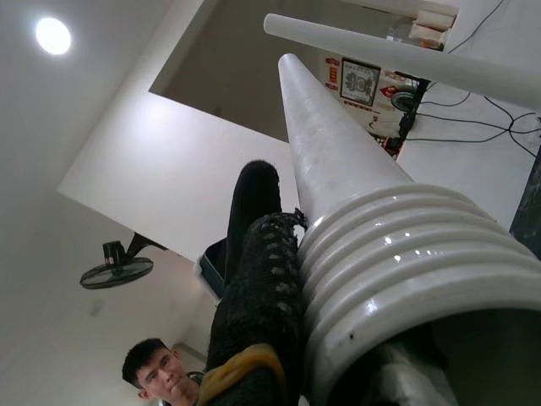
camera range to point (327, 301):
2.7 inches
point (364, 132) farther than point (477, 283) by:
2.3 inches
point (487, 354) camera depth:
3.2 inches
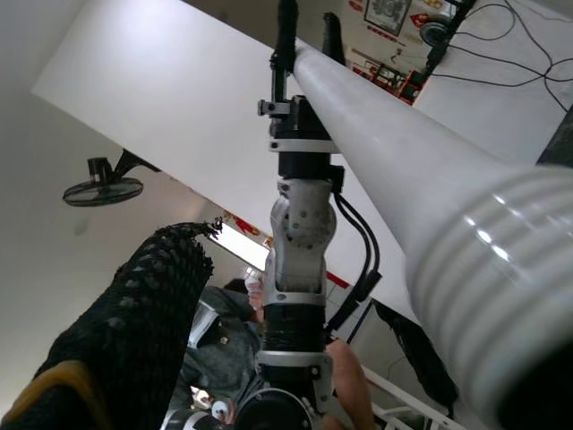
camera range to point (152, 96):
54.8 inches
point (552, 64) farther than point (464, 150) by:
39.0 inches
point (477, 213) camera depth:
5.3 inches
